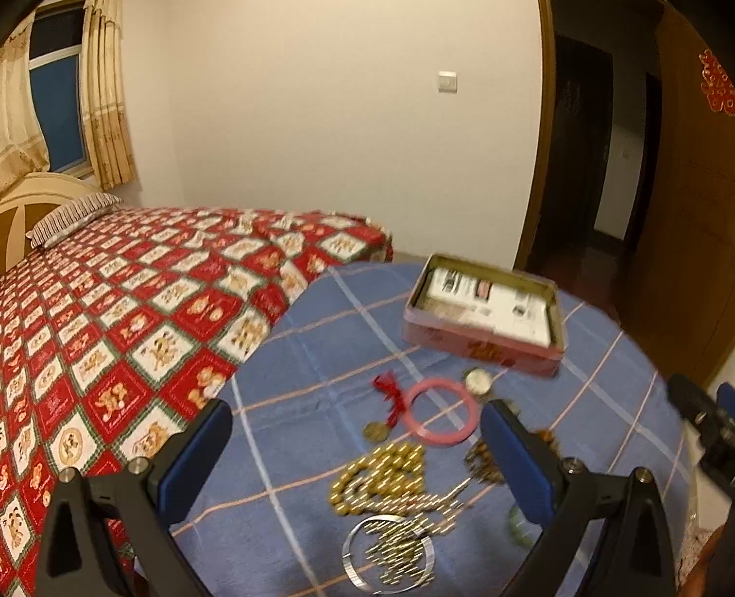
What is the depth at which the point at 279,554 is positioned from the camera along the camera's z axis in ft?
0.490

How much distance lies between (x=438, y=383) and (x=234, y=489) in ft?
0.736

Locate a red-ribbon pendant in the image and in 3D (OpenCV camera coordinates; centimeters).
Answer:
(376,431), at (0.9, 12.2, 25.5)

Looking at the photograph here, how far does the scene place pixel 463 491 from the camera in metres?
0.202

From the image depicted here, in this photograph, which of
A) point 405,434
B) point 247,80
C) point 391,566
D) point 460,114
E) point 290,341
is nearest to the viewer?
point 391,566

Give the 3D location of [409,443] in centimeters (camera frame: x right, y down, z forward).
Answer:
(4.0, 13.1, 24.5)

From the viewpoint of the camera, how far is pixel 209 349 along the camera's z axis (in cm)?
33.6

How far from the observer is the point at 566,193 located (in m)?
2.316

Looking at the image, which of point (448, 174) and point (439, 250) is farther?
point (439, 250)

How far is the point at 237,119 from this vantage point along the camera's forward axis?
145.6cm

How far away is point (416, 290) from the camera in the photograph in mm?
362

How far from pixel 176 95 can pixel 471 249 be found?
2.249 m

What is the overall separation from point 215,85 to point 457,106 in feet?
4.758

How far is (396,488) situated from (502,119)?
1.421 meters

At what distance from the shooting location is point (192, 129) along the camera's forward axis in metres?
1.567

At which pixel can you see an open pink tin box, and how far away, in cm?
[484,316], 39.0 cm

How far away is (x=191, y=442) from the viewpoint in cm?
7.1

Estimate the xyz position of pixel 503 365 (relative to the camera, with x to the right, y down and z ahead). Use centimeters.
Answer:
(15.8, 7.5, 31.4)

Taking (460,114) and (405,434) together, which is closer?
(405,434)

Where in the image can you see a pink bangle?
(438, 416)

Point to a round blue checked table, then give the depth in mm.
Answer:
(314, 355), 326 mm

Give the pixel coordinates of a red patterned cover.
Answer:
[120, 316]
